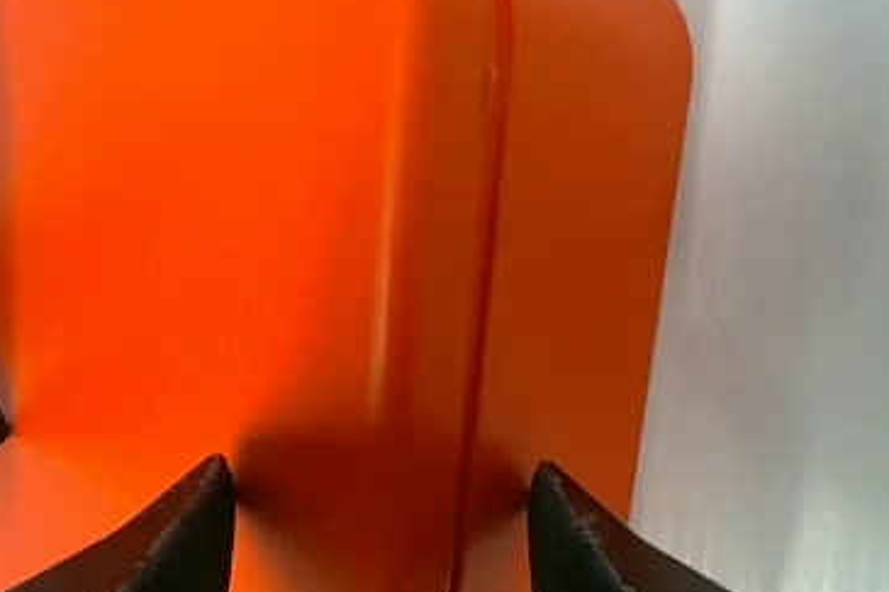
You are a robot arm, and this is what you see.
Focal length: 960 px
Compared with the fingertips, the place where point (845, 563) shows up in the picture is lower.
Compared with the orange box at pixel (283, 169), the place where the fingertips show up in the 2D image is lower.
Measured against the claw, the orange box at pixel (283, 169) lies left.
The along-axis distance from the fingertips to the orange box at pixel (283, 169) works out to 20 millimetres.
